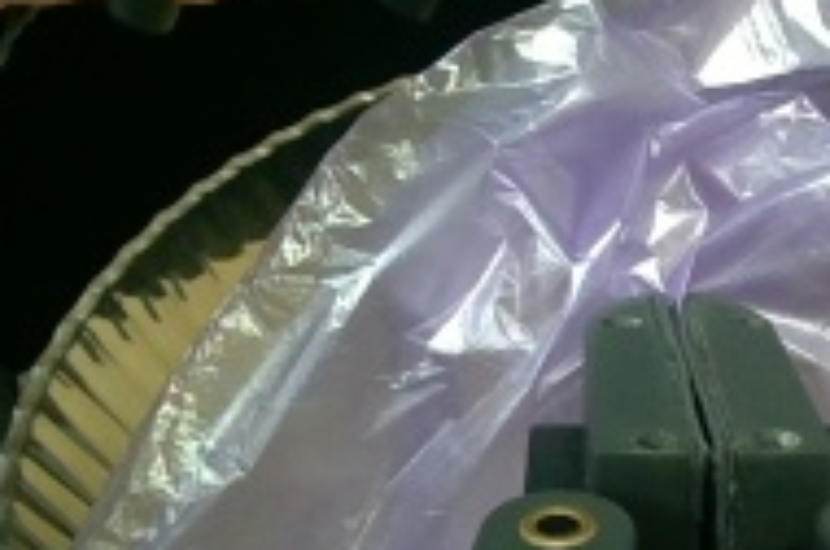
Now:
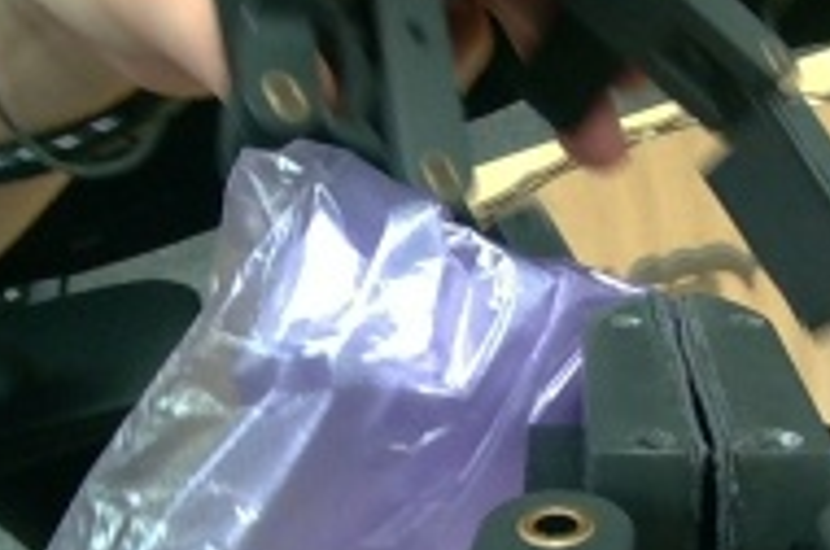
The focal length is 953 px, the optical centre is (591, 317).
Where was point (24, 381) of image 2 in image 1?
out of view
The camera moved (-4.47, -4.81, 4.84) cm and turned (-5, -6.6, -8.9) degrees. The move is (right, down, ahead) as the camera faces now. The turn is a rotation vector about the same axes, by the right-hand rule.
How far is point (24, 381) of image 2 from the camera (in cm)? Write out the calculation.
Match in image 1: out of view, so can't triangulate
Depth ~ 44.9 cm
